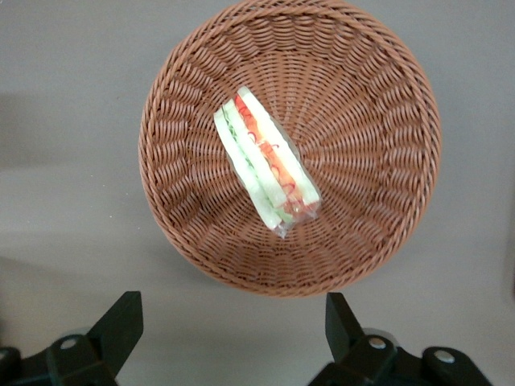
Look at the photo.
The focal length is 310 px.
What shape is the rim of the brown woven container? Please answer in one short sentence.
The rim is round.
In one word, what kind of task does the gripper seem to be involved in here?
Manipulation
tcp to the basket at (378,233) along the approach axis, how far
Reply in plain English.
The basket at (378,233) is 0.168m ahead.
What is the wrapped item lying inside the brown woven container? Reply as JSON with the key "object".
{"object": "sandwich"}
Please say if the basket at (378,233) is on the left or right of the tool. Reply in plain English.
right
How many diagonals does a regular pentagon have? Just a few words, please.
Five diagonals
